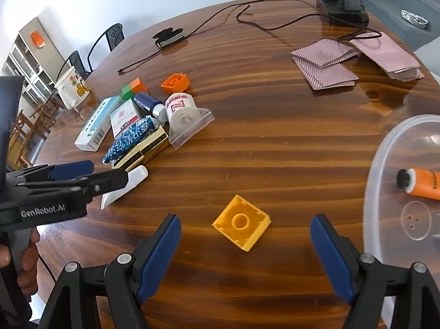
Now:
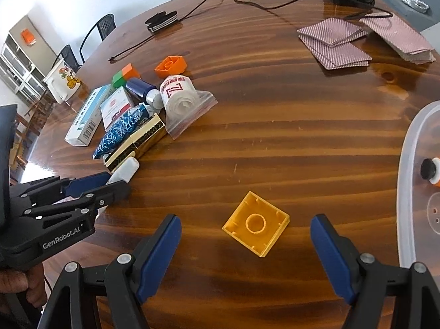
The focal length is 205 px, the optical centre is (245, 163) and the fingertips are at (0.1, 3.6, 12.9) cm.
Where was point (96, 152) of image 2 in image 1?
[105, 157]
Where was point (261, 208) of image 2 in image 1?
[246, 209]
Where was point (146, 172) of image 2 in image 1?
[150, 177]
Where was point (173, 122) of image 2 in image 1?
[176, 135]
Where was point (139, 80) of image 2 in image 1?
[147, 94]
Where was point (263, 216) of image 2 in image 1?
[247, 215]
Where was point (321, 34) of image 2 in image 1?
[313, 55]
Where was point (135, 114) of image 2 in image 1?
[142, 125]
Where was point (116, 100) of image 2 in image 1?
[125, 111]
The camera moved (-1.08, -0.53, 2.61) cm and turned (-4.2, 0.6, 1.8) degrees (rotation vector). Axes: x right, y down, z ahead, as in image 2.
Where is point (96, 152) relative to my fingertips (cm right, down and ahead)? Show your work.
In image 1: (105, 157)
Lens distortion: too large to triangulate
Depth by eye ≈ 18.2 cm
Right of the camera ≈ -16.5 cm
Down from the camera ≈ -1.3 cm
Offset = (right, down, depth) - fingertips = (-16.5, -1.3, 18.2) - (0.1, 3.6, 12.9) = (-16.6, -4.9, 5.3) cm
Between the fingers? no
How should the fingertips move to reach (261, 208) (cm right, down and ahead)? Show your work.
In image 1: (246, 209)
Lens distortion: small
With the camera's turn undone = (246, 209) rotated by (4.2, -0.6, -1.8) degrees = (245, 193)
Shift in x = 245 - 261 = -16 px
Pixels from centre = 245 - 245 = 0 px
Depth = (focal length * move right - pixels from centre * move ahead) / shift = (205 * (-1.08) - 0 * 2.61) / (-16) = (-221.4 - 0) / (-16) = -221.4 / (-16) = 13.8 cm
Right of the camera = (x - centre x) * depth / focal length = (261 - 245) * 13.8 / 205 = 1.1 cm
Down from the camera = (y - centre y) * depth / focal length = (208 - 163) * 13.8 / 205 = 3.0 cm
Offset = (right, down, depth) - fingertips = (1.1, 3.0, 13.8) - (0.1, 3.6, 12.9) = (1.0, -0.6, 0.9) cm
Between the fingers? maybe
